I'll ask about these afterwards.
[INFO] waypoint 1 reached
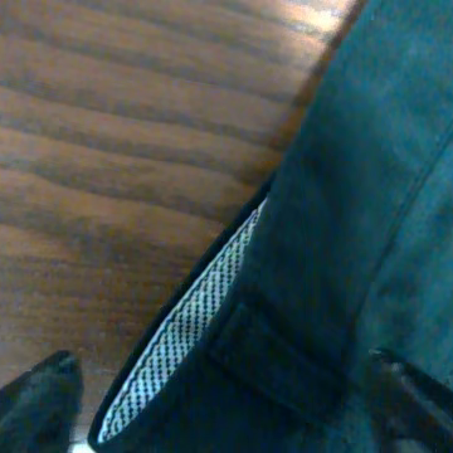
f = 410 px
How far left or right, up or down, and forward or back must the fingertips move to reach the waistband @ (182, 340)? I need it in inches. To bring the fingertips to the waistband @ (182, 340), the gripper must move 0.4 inches to the left, 0.1 inches up and 0.3 inches forward.
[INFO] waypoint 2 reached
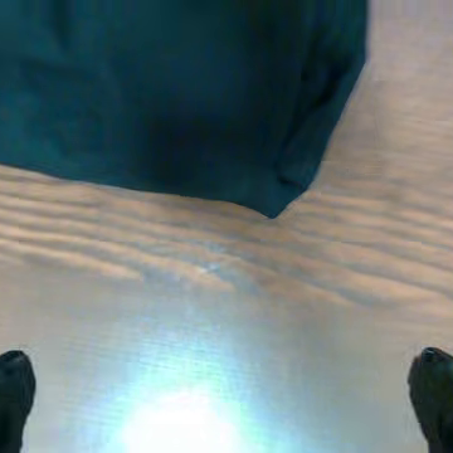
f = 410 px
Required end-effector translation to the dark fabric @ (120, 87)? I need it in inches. From the current fingertip position, the dark fabric @ (120, 87) is reached by moving 2.5 inches to the left, 1.5 inches up and 7.5 inches forward.
